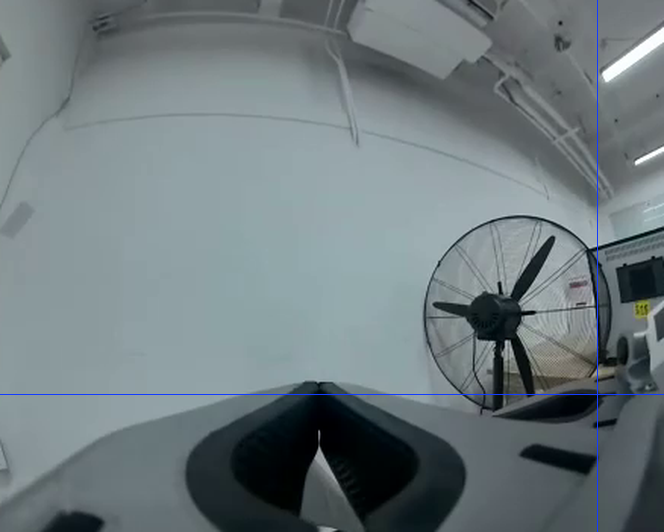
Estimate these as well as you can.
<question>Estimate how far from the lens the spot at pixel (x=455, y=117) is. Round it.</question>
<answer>Somewhere near 73 inches.</answer>
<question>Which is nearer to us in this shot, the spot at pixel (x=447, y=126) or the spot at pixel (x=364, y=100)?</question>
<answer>The spot at pixel (x=364, y=100) is in front.</answer>
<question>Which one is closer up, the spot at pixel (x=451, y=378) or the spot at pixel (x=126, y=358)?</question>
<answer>It looks like the spot at pixel (x=126, y=358) is nearer.</answer>
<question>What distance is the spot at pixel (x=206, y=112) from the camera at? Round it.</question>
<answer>40 inches or so.</answer>
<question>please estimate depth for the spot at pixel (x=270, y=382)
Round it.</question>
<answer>Its depth is about 33 inches.</answer>
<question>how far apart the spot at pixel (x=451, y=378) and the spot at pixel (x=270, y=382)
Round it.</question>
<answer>The distance is about 33 inches.</answer>
